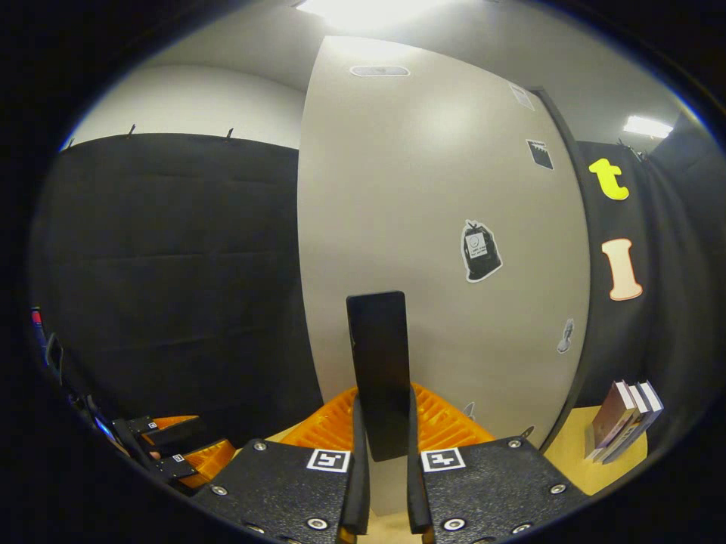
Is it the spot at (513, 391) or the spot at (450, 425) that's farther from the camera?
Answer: Probably the spot at (513, 391).
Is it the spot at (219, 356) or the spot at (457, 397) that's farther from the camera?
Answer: Probably the spot at (219, 356).
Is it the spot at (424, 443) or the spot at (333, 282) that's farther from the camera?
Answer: Probably the spot at (333, 282).
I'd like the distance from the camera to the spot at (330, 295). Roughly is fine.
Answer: Close to 151 millimeters.
